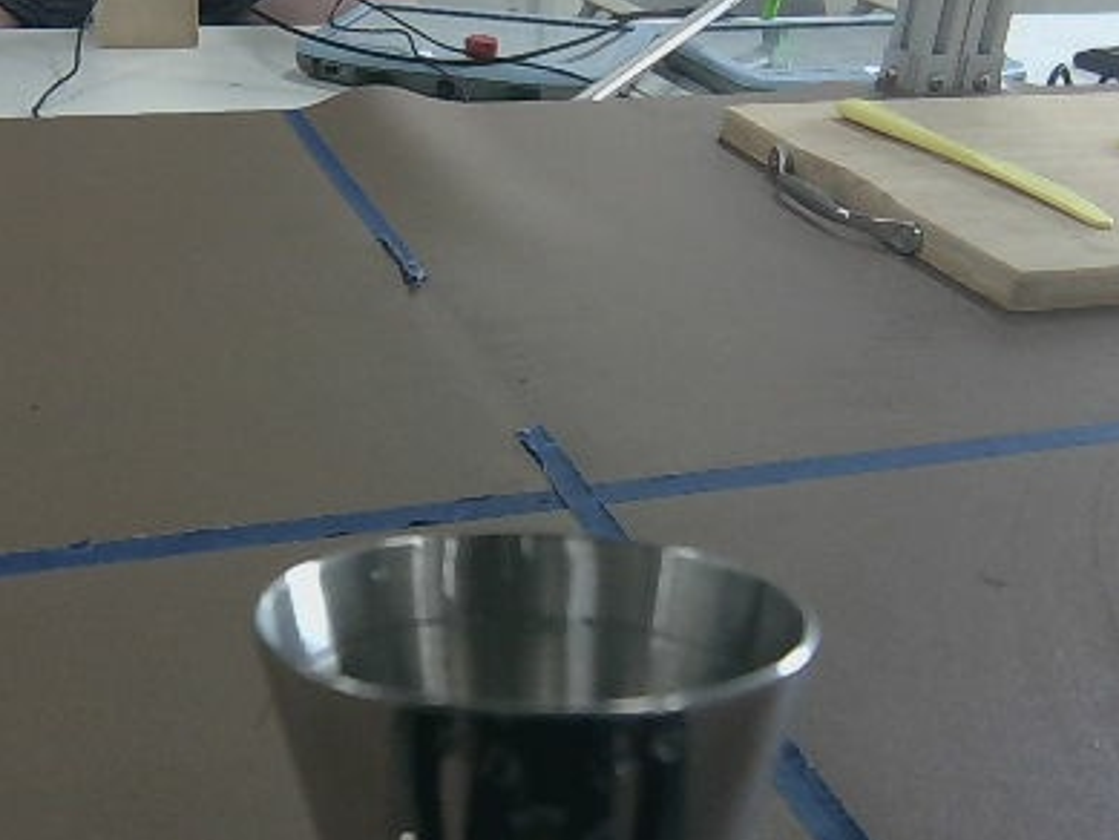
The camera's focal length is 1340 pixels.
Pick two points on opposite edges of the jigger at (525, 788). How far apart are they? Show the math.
Actual span ≈ 5.5 cm
Opposite edges: (303, 788), (757, 788)
Span in the image = 757 - 303 = 454 px
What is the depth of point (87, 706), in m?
0.286
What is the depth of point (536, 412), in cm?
41.6
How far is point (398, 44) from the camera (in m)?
1.174
